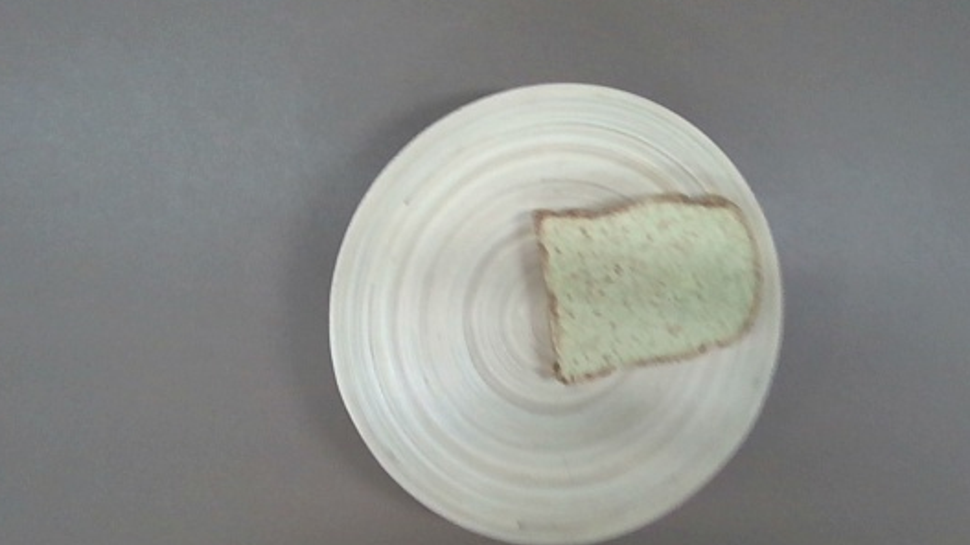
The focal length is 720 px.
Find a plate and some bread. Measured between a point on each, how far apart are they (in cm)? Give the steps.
Plate: pixel (525, 457), depth ≈ 50.3 cm
Bread: pixel (652, 280), depth ≈ 47.7 cm
Difference in the image plane ≈ 14.8 cm
Depth difference = 50.3 - 47.7 = 2.6 cm
Straight-line distance = √(difference in the image plane² + depth difference²) = √(14.8² + 2.6²) = 15.0 cm
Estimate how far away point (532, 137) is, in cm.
45.0
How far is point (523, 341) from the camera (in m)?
0.498
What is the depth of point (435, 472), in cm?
48.4
